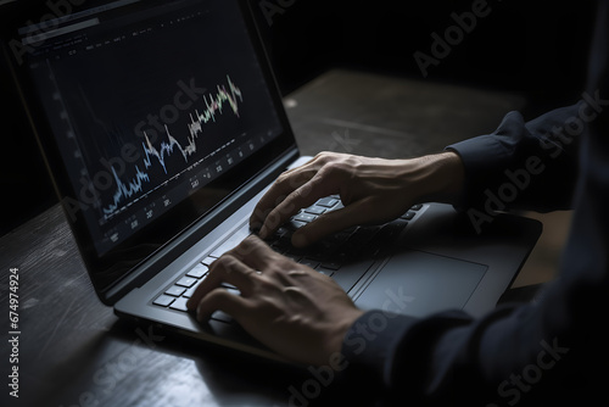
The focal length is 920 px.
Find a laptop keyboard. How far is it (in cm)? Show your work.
Position in the image: (318, 257)
Edges: (155, 299), (420, 208)
Span in the image = √((420 - 155)² + (299 - 208)²) = 280 px
Physical span ≈ 26.0 cm
Depth = focal length · physical span / span in the image = 920 · 26.0 / 280 = 85.4 cm
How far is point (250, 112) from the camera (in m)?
0.97
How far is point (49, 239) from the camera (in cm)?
93.5
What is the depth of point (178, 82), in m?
0.89
